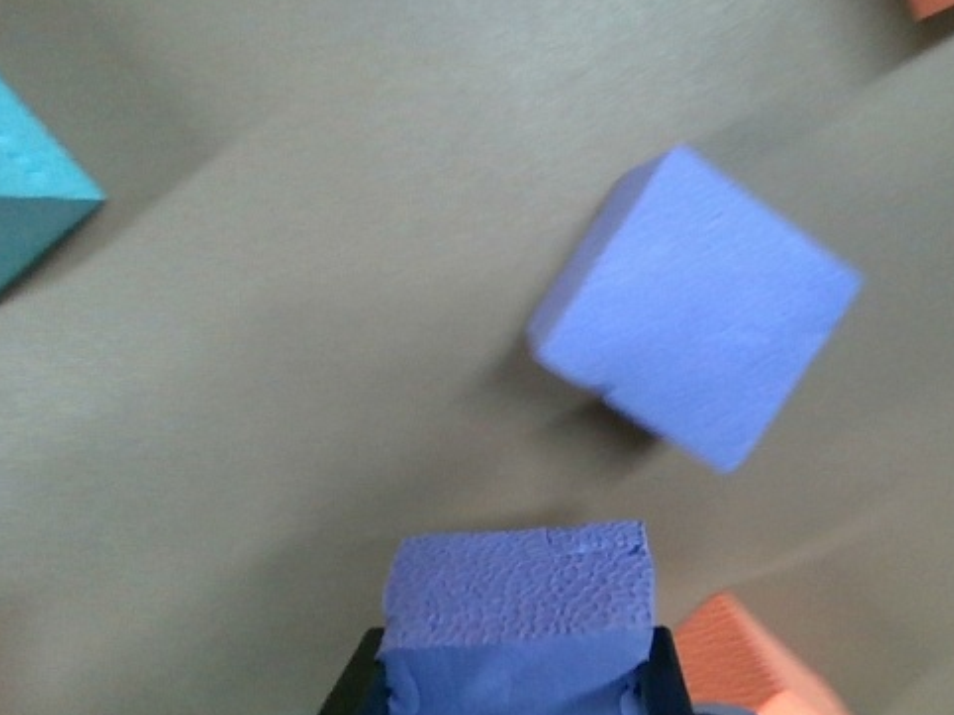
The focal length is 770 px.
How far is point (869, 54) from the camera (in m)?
0.234
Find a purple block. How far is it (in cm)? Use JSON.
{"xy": [517, 636], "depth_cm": 13.5}
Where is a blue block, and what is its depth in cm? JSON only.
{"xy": [693, 306], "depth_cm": 18.7}
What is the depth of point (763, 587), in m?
0.268
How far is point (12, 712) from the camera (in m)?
0.244
